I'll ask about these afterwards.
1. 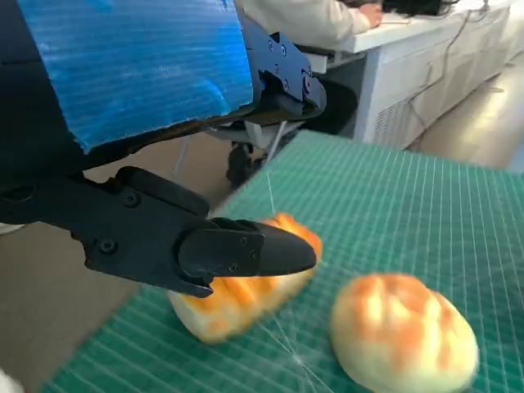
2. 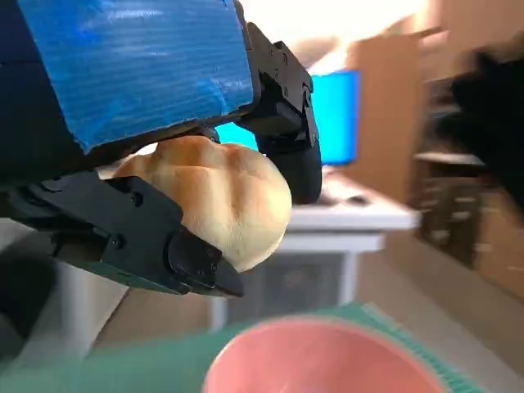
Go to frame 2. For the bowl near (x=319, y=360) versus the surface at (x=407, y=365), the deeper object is the bowl near (x=319, y=360).
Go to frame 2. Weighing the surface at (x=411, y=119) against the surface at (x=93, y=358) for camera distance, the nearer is the surface at (x=93, y=358).
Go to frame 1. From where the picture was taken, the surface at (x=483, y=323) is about 212 mm away.
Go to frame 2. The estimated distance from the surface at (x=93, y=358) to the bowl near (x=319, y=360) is 269 mm.
